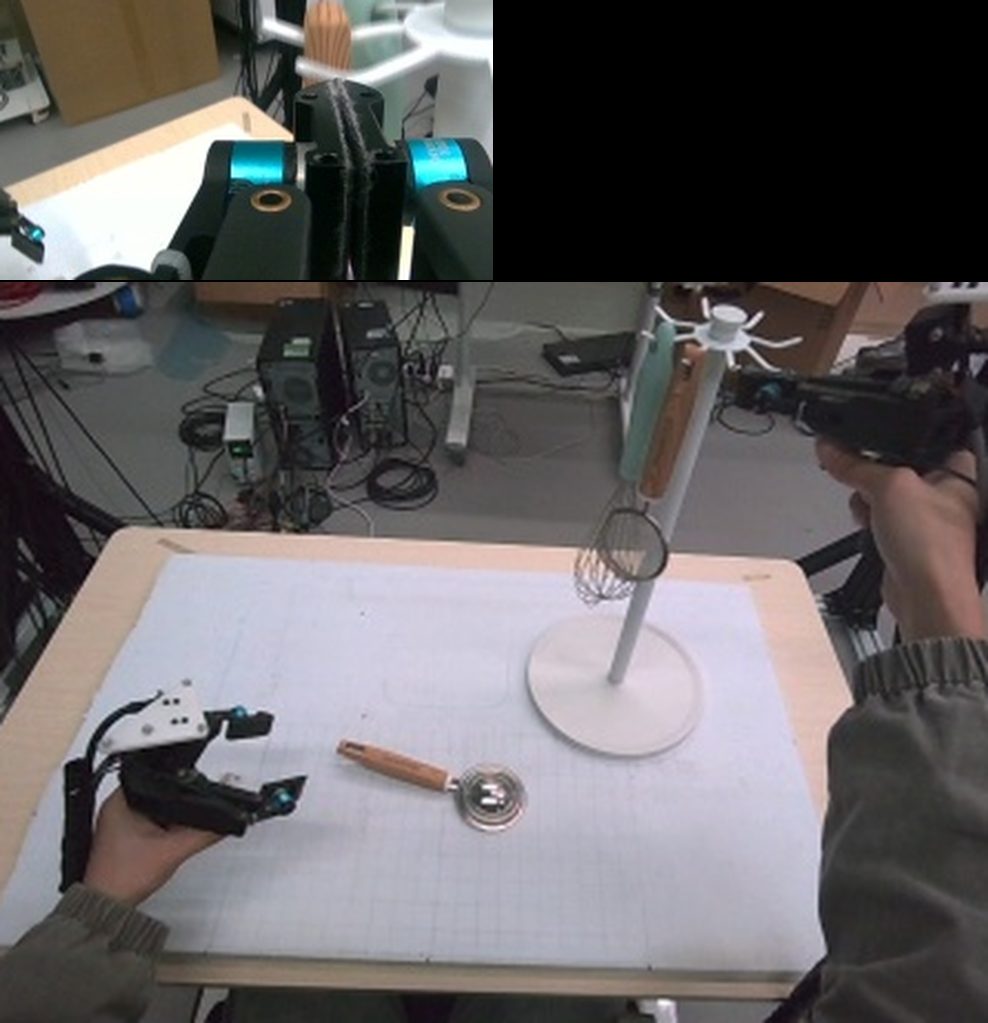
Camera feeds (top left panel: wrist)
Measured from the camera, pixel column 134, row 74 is 214.8 cm away.
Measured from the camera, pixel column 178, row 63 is 222.6 cm away.
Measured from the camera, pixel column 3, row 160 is 198.1 cm away.
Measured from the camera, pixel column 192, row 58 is 224.7 cm away.
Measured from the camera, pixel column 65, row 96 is 207.1 cm away.
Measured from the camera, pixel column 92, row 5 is 193.2 cm away.
